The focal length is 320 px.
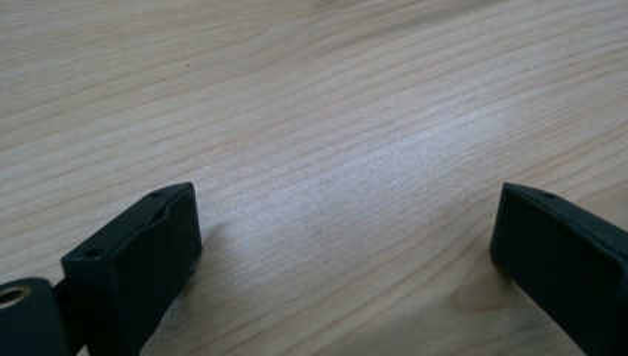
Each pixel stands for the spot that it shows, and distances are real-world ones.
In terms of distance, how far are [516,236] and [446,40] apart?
0.10m

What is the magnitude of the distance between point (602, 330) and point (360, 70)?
0.11 meters

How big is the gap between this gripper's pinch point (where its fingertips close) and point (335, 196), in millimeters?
7

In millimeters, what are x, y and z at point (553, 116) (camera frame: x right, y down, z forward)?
(92, -24, 123)

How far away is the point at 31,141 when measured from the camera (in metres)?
0.12

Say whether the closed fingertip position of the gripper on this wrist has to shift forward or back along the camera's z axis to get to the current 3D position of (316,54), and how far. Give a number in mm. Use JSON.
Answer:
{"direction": "forward", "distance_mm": 23}

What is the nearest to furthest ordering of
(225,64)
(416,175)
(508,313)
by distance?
(508,313), (416,175), (225,64)

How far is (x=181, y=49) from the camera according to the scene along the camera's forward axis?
13.8cm

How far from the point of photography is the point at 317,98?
126 millimetres

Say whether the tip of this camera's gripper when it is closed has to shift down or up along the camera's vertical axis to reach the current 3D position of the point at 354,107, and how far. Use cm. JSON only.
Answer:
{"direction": "up", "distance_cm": 3.5}

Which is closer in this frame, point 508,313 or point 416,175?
point 508,313

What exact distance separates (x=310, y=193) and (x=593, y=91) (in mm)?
122

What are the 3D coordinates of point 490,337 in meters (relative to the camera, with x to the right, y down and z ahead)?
(0.049, 0.044, 0.088)

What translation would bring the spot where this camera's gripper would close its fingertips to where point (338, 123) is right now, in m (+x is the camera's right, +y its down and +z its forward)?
(-0.001, -0.028, 0.007)

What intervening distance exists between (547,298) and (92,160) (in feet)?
0.46

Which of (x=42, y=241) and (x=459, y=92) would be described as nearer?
(x=42, y=241)

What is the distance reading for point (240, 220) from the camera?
4.08 inches

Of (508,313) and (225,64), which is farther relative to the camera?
(225,64)

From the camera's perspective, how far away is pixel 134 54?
0.448ft

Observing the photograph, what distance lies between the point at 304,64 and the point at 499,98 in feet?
0.26

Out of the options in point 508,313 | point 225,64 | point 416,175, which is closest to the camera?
point 508,313

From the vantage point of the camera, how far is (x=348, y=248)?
100 mm

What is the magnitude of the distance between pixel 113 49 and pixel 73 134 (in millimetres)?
44

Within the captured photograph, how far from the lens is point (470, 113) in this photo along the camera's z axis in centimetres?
12.3

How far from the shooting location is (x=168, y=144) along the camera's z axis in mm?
116

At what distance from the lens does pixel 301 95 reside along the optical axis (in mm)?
127

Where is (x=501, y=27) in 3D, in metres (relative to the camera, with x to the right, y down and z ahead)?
(0.085, -0.069, 0.145)
